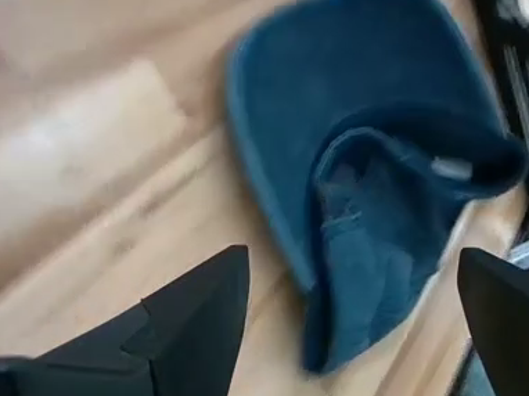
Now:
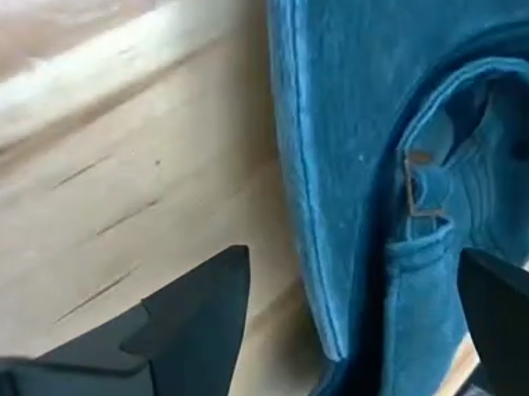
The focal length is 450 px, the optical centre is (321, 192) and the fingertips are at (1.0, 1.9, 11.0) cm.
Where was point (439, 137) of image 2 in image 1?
[346, 178]
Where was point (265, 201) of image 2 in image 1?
[255, 224]
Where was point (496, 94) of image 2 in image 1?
[371, 150]
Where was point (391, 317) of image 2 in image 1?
[330, 263]
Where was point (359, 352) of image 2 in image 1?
[320, 284]
